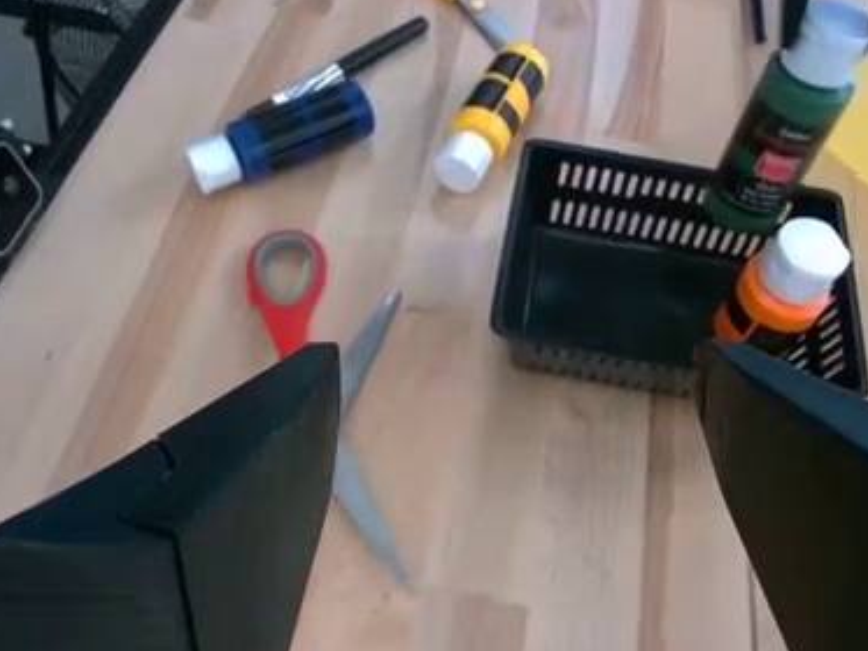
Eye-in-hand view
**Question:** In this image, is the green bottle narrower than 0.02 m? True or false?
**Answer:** false

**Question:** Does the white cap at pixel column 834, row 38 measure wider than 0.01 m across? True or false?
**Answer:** true

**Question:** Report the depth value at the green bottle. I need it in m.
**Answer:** about 0.268 m

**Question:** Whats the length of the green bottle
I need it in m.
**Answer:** about 0.098 m

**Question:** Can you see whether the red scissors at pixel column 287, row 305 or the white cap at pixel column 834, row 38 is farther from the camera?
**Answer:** the red scissors

